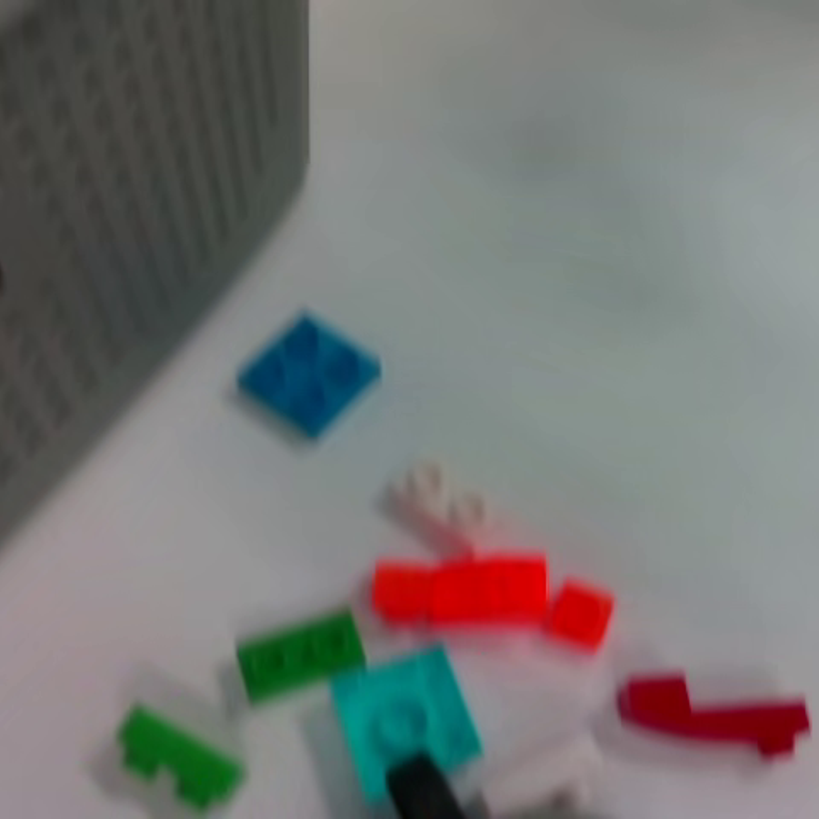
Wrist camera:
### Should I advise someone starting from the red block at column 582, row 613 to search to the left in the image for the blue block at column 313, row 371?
yes

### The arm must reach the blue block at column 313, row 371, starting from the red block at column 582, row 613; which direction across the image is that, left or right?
left

